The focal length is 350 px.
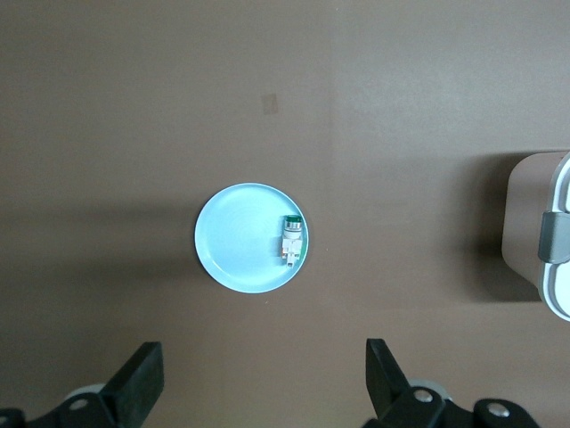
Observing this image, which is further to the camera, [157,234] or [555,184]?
[157,234]

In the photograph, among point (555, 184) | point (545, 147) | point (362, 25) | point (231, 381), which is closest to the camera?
point (555, 184)

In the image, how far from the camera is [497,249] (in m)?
0.581

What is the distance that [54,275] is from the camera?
0.591 metres

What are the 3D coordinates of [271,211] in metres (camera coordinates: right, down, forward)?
(-0.027, -0.010, 0.567)

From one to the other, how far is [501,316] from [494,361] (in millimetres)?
90

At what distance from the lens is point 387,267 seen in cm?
58.8

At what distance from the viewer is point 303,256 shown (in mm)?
568

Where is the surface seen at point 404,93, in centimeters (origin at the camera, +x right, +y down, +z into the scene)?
(18.1, -19.3, 53.2)

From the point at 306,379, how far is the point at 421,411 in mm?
587

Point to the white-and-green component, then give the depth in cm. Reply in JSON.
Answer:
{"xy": [291, 241], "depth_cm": 54.5}

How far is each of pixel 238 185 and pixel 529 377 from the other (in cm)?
63.2

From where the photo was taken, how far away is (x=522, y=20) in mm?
511

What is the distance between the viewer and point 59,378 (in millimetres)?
631

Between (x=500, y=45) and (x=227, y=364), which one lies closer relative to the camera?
(x=500, y=45)

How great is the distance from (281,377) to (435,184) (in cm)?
43.5

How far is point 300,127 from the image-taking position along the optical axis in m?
0.542

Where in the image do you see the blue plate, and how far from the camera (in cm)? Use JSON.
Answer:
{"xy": [237, 237], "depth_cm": 57.6}

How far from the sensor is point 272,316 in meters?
0.606
